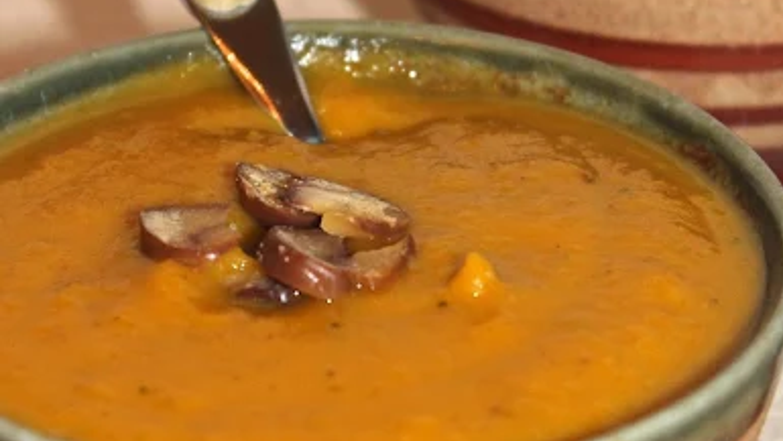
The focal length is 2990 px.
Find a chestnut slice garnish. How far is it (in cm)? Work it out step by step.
Pixel: (318, 204)
Edges: (238, 183), (407, 228)
Span in pixels = √((407 - 238)² + (228 - 183)²) = 175 px
True span ≈ 2.6 cm
Distance from the camera = focal length × true span / span in pixels = 2990 × 2.6 / 175 = 44.4 cm
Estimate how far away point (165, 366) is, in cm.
41.4
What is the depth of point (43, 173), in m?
0.468
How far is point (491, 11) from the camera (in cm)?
57.6
